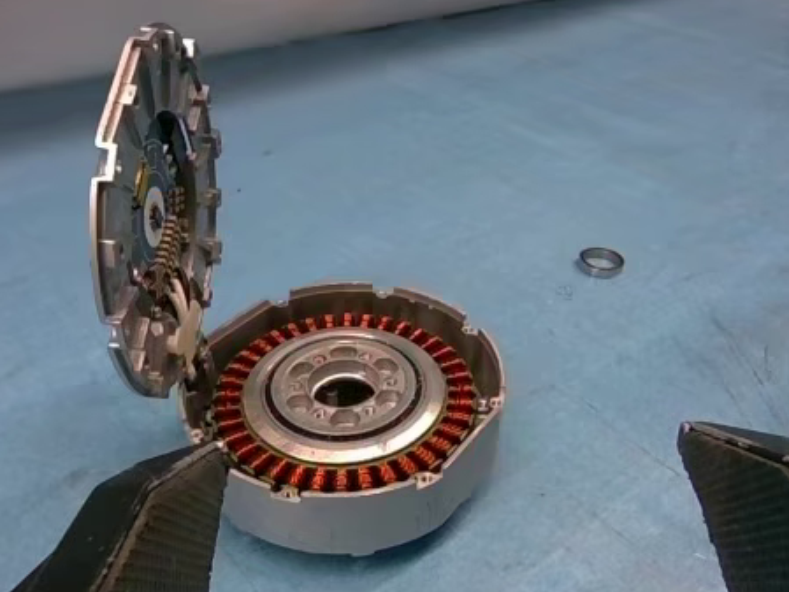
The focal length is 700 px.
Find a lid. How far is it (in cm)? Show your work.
Pixel: (153, 194)
Edge pixels: (155, 25), (155, 396)
Apparent span = 396 − 25 = 371 px
Actual span ≈ 9.0 cm
Depth = focal length × actual span ÷ apparent span = 700 × 9.0 ÷ 371 = 17.0 cm
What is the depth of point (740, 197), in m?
0.385
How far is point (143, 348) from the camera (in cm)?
17.1
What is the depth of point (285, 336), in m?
0.228
